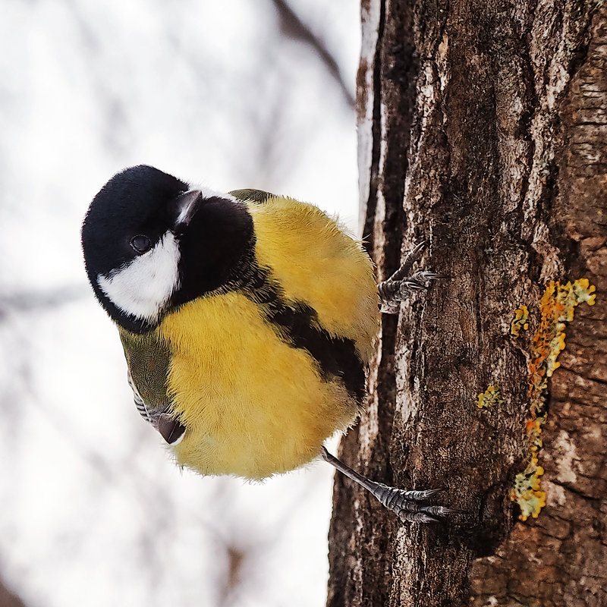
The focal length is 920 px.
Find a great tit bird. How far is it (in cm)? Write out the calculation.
Location: (240, 323)
Opposite edges: (109, 180), (428, 520)
Size in pixels = sqrt((428 - 109)^2 + (520 - 180)^2) = 466 px
Actual size: about 9.7 cm
Depth = focal length * actual size / size in pixels = 920 * 9.7 / 466 = 19.2 cm
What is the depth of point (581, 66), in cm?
16.4
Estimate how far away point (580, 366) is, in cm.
16.0
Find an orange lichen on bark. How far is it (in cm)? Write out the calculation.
Location: (539, 374)
Opposite edges: (521, 517), (562, 285)
Size in pixels = sqrt((562 - 521)^2 + (517 - 285)^2) = 236 px
Actual size: about 4.2 cm
Depth = focal length * actual size / size in pixels = 920 * 4.2 / 236 = 16.4 cm
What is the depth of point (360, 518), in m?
0.211
